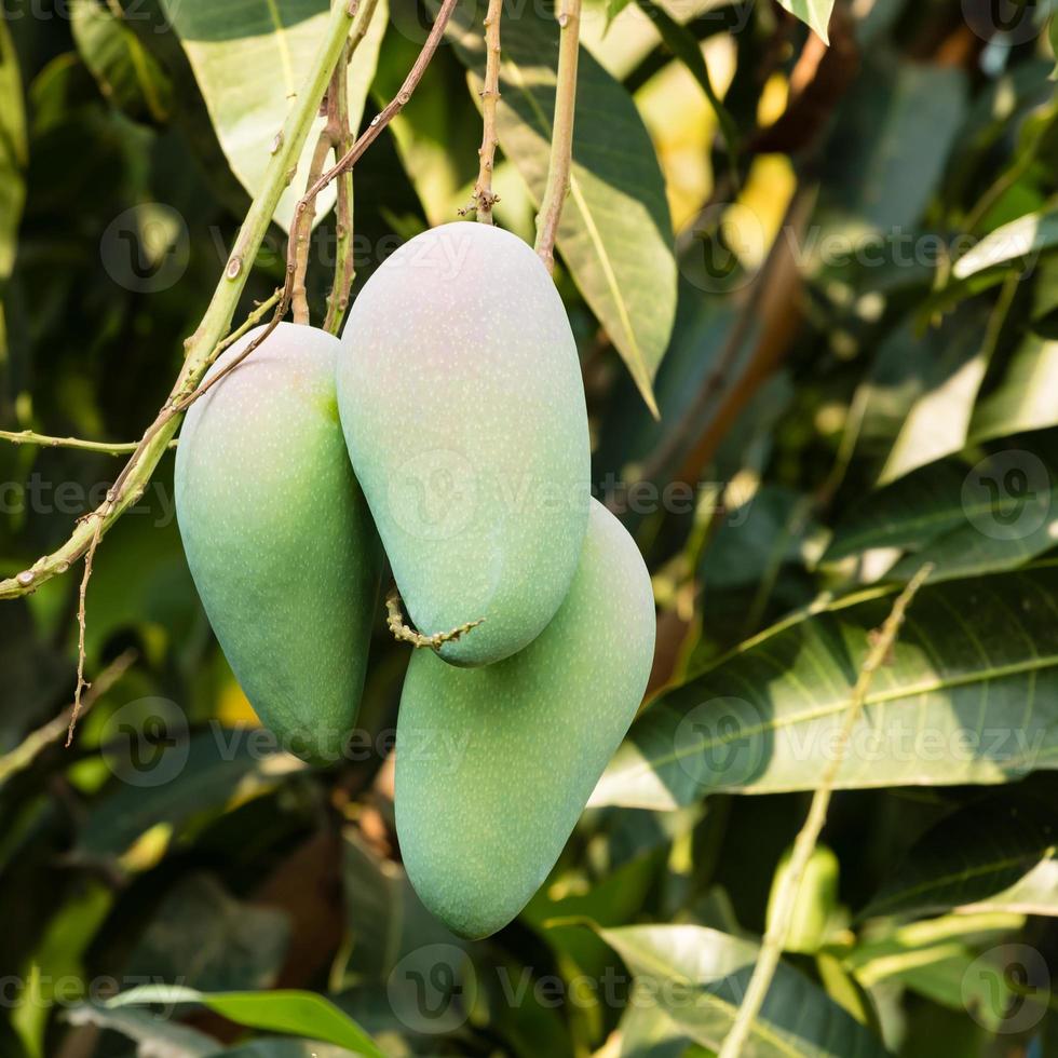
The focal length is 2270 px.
camera depth of the spot at pixel <1036, 704> ... 94.5 cm
the green mango at <282, 537> z distance from camera ... 66.0 cm
the thin twig at <346, 194> depth (from camera) ... 69.7 cm
the spot at pixel <296, 667> vs the spot at pixel <228, 28> nearer ... the spot at pixel <296, 667>
